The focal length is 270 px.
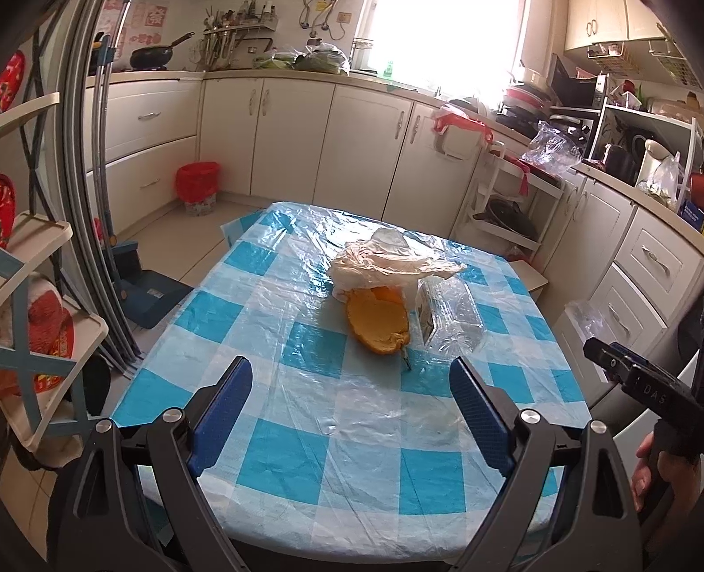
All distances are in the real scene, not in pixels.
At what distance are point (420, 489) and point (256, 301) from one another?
23.9 cm

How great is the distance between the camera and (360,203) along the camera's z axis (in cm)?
134.6

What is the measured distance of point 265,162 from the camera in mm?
1274

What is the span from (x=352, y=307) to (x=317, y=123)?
1.18m

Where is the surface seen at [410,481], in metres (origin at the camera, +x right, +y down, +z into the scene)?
(0.043, 0.144, 0.161)

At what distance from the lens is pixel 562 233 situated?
895mm

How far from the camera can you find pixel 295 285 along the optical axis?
318 mm

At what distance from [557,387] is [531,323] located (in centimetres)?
12.5

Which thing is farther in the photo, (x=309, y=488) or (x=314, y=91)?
(x=314, y=91)

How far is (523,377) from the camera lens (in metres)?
0.27

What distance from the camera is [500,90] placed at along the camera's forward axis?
48.55 inches

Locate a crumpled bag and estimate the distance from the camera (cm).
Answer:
[387, 260], 30.0 cm

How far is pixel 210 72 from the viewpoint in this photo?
974 millimetres

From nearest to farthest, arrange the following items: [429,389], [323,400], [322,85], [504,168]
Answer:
[323,400]
[429,389]
[504,168]
[322,85]

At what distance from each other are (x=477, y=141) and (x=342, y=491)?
48.71 inches

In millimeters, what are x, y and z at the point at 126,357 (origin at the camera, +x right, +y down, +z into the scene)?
(-625, 200, 544)

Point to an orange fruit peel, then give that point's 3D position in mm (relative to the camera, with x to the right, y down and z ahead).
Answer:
[378,323], at (27, 37, 269)

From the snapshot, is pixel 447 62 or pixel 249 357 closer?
pixel 249 357

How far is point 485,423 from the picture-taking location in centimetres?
7.6
